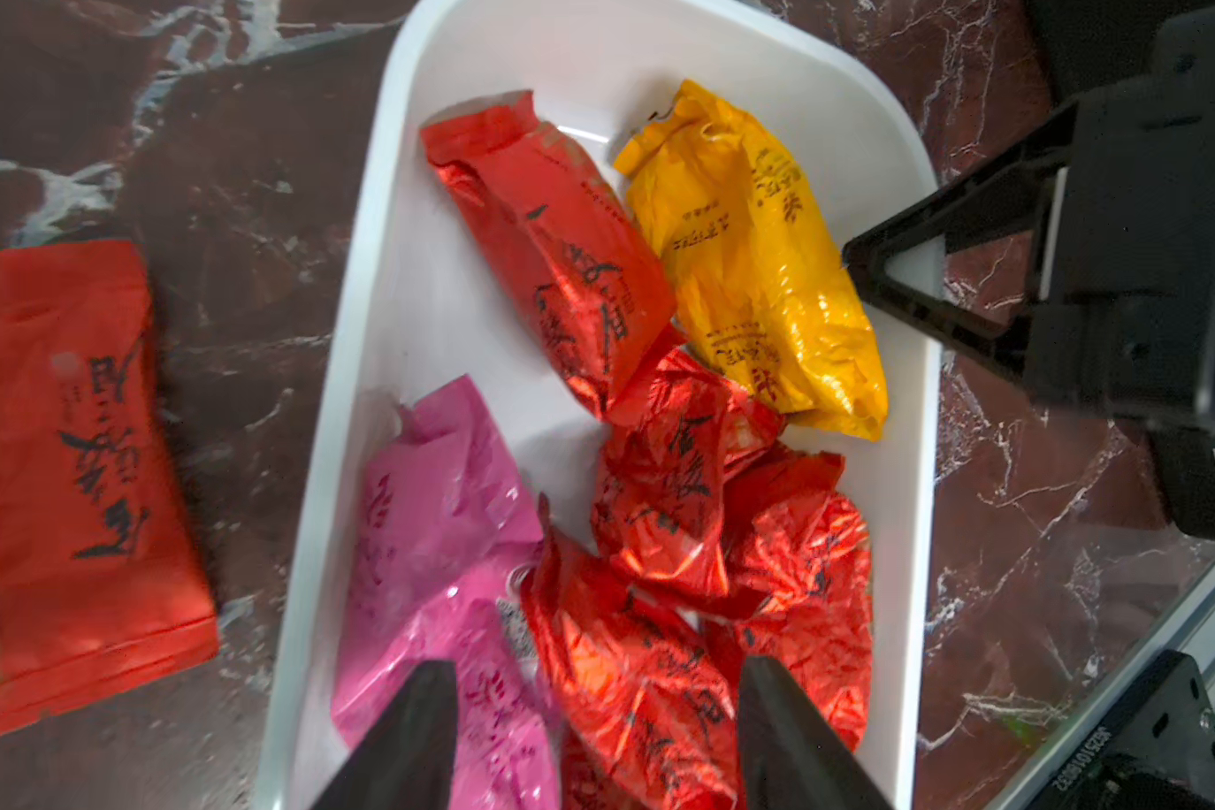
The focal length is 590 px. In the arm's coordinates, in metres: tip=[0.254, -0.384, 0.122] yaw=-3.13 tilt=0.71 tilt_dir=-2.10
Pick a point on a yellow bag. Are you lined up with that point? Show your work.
Yellow bag: pixel (718, 195)
Spot straight below the gripper: (501, 591)
Error right in the picture ≈ 0.066 m
Error up in the picture ≈ 0.104 m
Picture right, in the arm's axes = (cos(yaw), sin(yaw)) = (cos(-3.13), sin(-3.13)) = (-1.000, -0.012)
Picture up, in the arm's axes = (-sin(yaw), cos(yaw)) = (0.012, -1.000)
Move = error right × picture right + error up × picture up = 0.066 × (-1.000, -0.012) + 0.104 × (0.012, -1.000) = (-0.065, -0.105) m
Goal = tip + move = (0.254, -0.384) + (-0.065, -0.105) = (0.189, -0.489) m
Distance to move = √((-0.065)² + (-0.105)²) = 0.123 m
Lined up (within 0.02 m)? 0.123 ≥ 0.02, so no
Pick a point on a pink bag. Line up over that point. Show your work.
Pink bag: pixel (453, 531)
Spot straight below the gripper: (501, 591)
Error right in the picture ≈ -0.013 m
Error up in the picture ≈ 0.015 m
Picture right, in the arm's axes = (cos(yaw), sin(yaw)) = (cos(-3.13), sin(-3.13)) = (-1.000, -0.012)
Picture up, in the arm's axes = (-sin(yaw), cos(yaw)) = (0.012, -1.000)
Move = error right × picture right + error up × picture up = -0.013 × (-1.000, -0.012) + 0.015 × (0.012, -1.000) = (0.013, -0.015) m
Goal = tip + move = (0.254, -0.384) + (0.013, -0.015) = (0.267, -0.399) m
Distance to move = √(0.013² + (-0.015)²) = 0.01985 m
Lined up before moving (within 0.02 m)? 0.01985 < 0.02, so yes
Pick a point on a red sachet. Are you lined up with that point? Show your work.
Red sachet: pixel (64, 589)
Spot straight below the gripper: (501, 591)
Error right in the picture ≈ -0.098 m
Error up in the picture ≈ 0.001 m
Picture right, in the arm's axes = (cos(yaw), sin(yaw)) = (cos(-3.13), sin(-3.13)) = (-1.000, -0.012)
Picture up, in the arm's axes = (-sin(yaw), cos(yaw)) = (0.012, -1.000)
Move = error right × picture right + error up × picture up = -0.098 × (-1.000, -0.012) + 0.001 × (0.012, -1.000) = (0.098, 0.000) m
Goal = tip + move = (0.254, -0.384) + (0.098, 0.000) = (0.352, -0.384) m
Distance to move = √(0.098² + 0.000²) = 0.098 m
Lined up (within 0.02 m)? 0.098 ≥ 0.02, so no
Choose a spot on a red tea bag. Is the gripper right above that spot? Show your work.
Red tea bag: pixel (671, 461)
Spot straight below the gripper: (501, 591)
Error right in the picture ≈ 0.050 m
Error up in the picture ≈ 0.028 m
Picture right, in the arm's axes = (cos(yaw), sin(yaw)) = (cos(-3.13), sin(-3.13)) = (-1.000, -0.012)
Picture up, in the arm's axes = (-sin(yaw), cos(yaw)) = (0.012, -1.000)
Move = error right × picture right + error up × picture up = 0.050 × (-1.000, -0.012) + 0.028 × (0.012, -1.000) = (-0.050, -0.029) m
Goal = tip + move = (0.254, -0.384) + (-0.050, -0.029) = (0.204, -0.413) m
Distance to move = √((-0.050)² + (-0.029)²) = 0.058 m
Lined up (within 0.02 m)? 0.058 ≥ 0.02, so no
